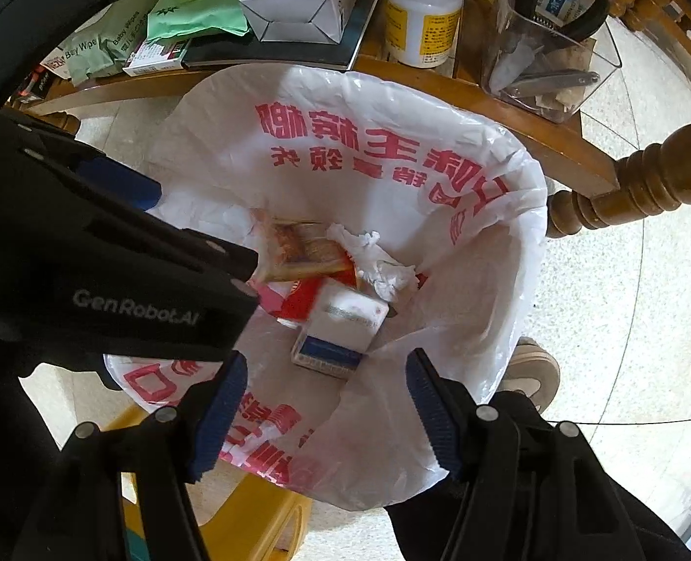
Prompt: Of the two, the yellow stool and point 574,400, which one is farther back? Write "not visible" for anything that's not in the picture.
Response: Point 574,400 lies farther out.

